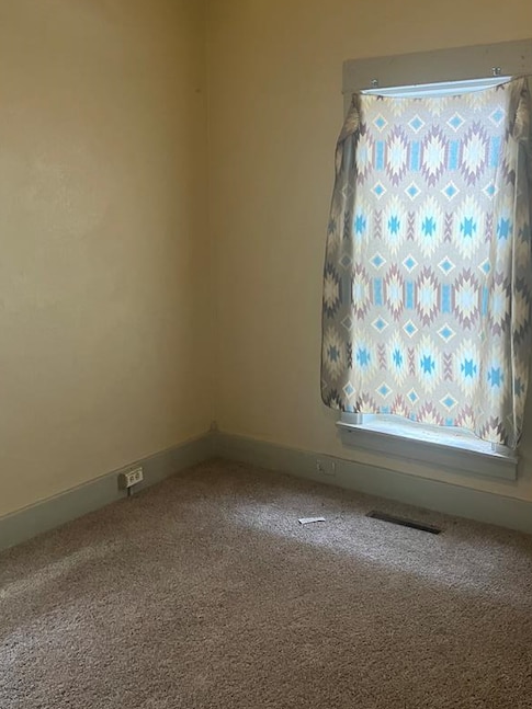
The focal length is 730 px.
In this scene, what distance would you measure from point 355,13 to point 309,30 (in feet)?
0.84

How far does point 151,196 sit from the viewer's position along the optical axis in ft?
11.9

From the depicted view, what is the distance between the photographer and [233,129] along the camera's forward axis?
12.4 ft

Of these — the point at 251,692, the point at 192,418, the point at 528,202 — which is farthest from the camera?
the point at 192,418

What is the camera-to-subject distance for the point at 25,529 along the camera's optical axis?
127 inches

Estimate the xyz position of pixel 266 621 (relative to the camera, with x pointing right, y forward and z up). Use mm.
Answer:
(2, 2591, -928)

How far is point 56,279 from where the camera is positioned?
3.23m

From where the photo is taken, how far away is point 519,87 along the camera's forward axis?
2853mm

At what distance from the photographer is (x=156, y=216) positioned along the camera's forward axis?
145 inches

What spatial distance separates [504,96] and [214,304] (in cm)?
190

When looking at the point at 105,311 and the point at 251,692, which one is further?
the point at 105,311

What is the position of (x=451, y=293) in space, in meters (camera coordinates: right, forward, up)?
(0.82, 3.17, 0.27)

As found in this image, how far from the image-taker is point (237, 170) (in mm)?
3818

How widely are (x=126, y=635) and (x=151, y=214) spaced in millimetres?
1992

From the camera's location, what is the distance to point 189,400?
403 cm

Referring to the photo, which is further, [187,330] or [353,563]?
[187,330]

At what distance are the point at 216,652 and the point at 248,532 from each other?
0.86 meters

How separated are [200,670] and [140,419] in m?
1.60

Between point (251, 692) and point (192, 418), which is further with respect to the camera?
point (192, 418)

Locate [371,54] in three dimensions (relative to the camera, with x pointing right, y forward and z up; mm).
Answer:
(482, 3246, 1377)

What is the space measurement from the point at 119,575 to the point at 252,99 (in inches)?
93.0

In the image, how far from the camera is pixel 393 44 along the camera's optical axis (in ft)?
10.4

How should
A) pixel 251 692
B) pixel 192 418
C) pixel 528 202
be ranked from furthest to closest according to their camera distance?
pixel 192 418
pixel 528 202
pixel 251 692
